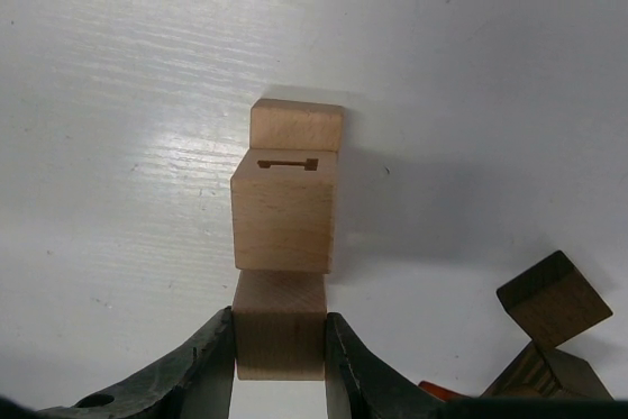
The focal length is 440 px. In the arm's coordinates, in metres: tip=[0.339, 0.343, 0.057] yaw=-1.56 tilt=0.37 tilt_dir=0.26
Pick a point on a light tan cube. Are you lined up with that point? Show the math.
Light tan cube: pixel (281, 188)
Spot straight below the gripper: (280, 321)
Offset right in the picture ≈ 0.002 m
Offset up in the picture ≈ 0.049 m
Picture right, in the arm's axes = (cos(yaw), sin(yaw)) = (cos(-1.56), sin(-1.56)) = (0.011, -1.000)
Picture up, in the arm's axes = (-sin(yaw), cos(yaw)) = (1.000, 0.011)
Move = offset right * picture right + offset up * picture up = 0.002 * (0.011, -1.000) + 0.049 * (1.000, 0.011) = (0.049, -0.001) m
Target = tip + move = (0.339, 0.343) + (0.049, -0.001) = (0.388, 0.342) m
Length of the move = sqrt(0.049^2 + (-0.001)^2) = 0.049 m
Lined up (within 0.02 m)? 0.049 >= 0.02, so no
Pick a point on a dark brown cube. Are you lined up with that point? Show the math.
Dark brown cube: pixel (551, 300)
Spot straight below the gripper: (280, 321)
Offset right in the picture ≈ 0.101 m
Offset up in the picture ≈ -0.005 m, after correcting for the viewing angle (in raw pixels, the point is above the landing spot)
Picture right, in the arm's axes = (cos(yaw), sin(yaw)) = (cos(-1.56), sin(-1.56)) = (0.011, -1.000)
Picture up, in the arm's axes = (-sin(yaw), cos(yaw)) = (1.000, 0.011)
Move = offset right * picture right + offset up * picture up = 0.101 * (0.011, -1.000) + (-0.005) * (1.000, 0.011) = (-0.004, -0.101) m
Target = tip + move = (0.339, 0.343) + (-0.004, -0.101) = (0.335, 0.242) m
Length of the move = sqrt((-0.004)^2 + (-0.101)^2) = 0.101 m
Lined up (within 0.02 m)? 0.101 >= 0.02, so no
